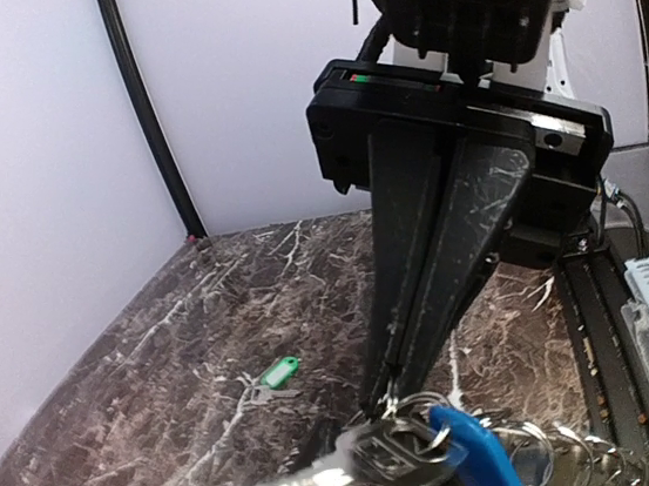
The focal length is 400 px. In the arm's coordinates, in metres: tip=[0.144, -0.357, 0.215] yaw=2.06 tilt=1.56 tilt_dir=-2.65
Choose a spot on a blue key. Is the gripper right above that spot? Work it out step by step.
Blue key: pixel (486, 473)
Spot straight below the gripper: (371, 431)
Error right in the picture ≈ 0.025 m
Error up in the picture ≈ -0.020 m
Picture right, in the arm's axes = (cos(yaw), sin(yaw)) = (cos(2.06), sin(2.06)) = (-0.470, 0.883)
Picture up, in the arm's axes = (-sin(yaw), cos(yaw)) = (-0.883, -0.470)
Move = error right × picture right + error up × picture up = 0.025 × (-0.470, 0.883) + (-0.020) × (-0.883, -0.470) = (0.006, 0.031) m
Target = tip + move = (0.144, -0.357) + (0.006, 0.031) = (0.150, -0.326) m
Distance to move = √(0.006² + 0.031²) = 0.032 m
Lined up (within 0.02 m)? 0.032 ≥ 0.02, so no
